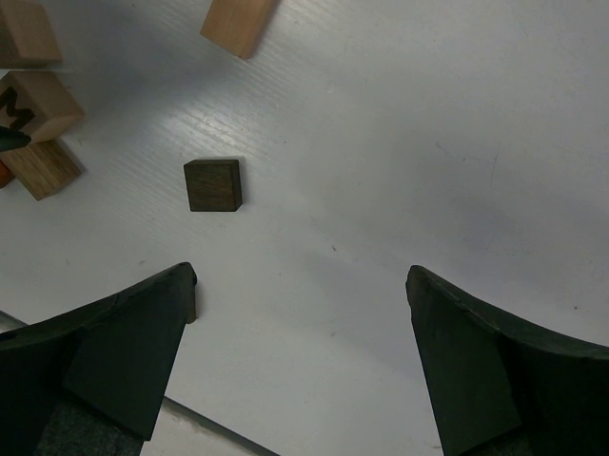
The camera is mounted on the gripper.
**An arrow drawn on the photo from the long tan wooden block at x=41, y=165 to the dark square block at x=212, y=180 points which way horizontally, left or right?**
Right.

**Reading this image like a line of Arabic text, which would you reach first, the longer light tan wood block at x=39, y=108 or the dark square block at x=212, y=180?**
The dark square block.

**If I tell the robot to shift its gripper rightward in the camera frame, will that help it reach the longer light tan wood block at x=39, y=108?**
No.

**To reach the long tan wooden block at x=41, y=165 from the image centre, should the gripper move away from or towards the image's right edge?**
Away from.

